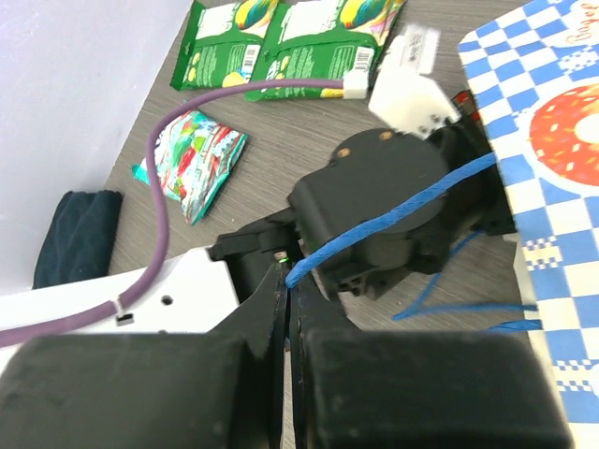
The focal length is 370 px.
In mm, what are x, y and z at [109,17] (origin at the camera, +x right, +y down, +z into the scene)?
(-286, -328, 565)

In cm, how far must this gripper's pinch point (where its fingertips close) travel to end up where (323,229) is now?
2.5

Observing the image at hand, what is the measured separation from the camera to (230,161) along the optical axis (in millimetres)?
461

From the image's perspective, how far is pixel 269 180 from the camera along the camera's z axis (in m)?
0.441

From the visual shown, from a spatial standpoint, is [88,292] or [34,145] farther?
[34,145]

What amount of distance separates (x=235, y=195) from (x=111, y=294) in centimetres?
28.8

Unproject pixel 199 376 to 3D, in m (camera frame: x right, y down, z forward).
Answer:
(-0.008, 0.013, 0.032)

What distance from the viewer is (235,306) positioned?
0.204 meters

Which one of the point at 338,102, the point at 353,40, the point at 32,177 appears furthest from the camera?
the point at 32,177

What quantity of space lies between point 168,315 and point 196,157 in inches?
12.21

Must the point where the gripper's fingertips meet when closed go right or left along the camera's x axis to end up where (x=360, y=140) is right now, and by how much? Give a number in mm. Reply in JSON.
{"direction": "right", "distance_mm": 34}

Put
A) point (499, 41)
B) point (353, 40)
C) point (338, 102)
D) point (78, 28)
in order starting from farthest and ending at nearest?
point (78, 28) → point (338, 102) → point (353, 40) → point (499, 41)

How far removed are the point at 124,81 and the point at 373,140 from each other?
1.941 ft

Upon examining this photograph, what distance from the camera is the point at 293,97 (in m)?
0.447

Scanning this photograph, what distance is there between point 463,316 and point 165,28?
64.4 cm

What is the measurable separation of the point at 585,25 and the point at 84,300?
0.275 m

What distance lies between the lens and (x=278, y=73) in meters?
0.434

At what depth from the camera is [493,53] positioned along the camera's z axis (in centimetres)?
19.9

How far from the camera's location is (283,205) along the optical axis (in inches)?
16.67

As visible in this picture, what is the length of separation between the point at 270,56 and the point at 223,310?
36.7 centimetres

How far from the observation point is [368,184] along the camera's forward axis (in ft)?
0.538

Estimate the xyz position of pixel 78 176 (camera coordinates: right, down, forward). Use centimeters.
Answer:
(-37.7, -9.1, 63.5)

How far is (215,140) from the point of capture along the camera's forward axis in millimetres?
465

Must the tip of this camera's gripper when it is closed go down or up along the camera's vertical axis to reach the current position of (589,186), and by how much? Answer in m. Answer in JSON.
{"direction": "up", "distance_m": 0.034}

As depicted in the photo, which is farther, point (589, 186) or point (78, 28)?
point (78, 28)

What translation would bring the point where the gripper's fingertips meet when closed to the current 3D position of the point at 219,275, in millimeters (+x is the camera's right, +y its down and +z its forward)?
(-41, 9, 61)

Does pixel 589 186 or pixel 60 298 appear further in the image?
pixel 60 298
